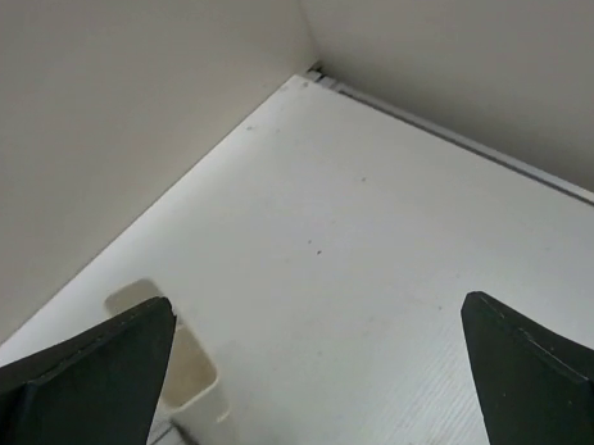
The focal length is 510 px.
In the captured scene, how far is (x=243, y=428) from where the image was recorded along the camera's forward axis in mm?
459

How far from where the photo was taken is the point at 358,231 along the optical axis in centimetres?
54.0

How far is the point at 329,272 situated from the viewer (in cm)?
52.1

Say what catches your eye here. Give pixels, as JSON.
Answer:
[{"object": "cream utensil cup", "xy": [180, 372]}]

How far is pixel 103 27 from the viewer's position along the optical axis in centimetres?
52.5

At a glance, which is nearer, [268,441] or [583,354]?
[583,354]

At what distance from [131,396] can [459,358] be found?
0.370 meters

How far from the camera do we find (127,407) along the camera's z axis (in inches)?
4.68

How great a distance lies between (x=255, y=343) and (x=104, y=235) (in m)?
0.270

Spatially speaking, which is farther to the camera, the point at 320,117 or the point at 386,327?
the point at 320,117

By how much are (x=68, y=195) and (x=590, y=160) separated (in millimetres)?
581

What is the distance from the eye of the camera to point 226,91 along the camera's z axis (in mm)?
662

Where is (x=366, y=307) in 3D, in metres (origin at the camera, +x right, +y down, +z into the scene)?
(0.068, 0.082, 0.487)

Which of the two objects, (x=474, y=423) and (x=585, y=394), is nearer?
(x=585, y=394)

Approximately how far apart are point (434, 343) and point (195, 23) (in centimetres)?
43.2

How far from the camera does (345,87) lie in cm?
70.8

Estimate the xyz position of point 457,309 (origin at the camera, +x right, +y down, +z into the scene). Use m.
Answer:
(0.149, 0.081, 0.457)

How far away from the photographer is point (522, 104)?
546mm
